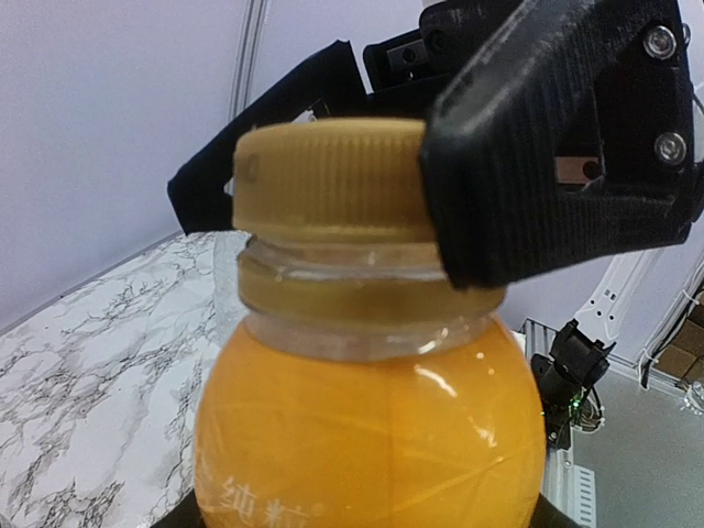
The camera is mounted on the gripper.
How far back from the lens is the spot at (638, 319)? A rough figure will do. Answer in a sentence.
The camera is separated from the spot at (638, 319) by 60cm.
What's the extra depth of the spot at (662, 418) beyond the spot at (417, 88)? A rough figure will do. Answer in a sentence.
Behind the spot at (417, 88), at a greater camera distance, sits the spot at (662, 418), by 40cm.
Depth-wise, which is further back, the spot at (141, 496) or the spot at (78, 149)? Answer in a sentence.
Of the spot at (141, 496) and the spot at (78, 149), the one farther from the camera is the spot at (78, 149).
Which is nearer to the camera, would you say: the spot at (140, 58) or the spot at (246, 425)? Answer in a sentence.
The spot at (140, 58) and the spot at (246, 425) differ in depth, and the closer of them is the spot at (246, 425).
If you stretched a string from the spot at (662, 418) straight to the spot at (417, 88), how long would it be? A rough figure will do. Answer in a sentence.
The vector from the spot at (662, 418) to the spot at (417, 88) has a length of 76cm.
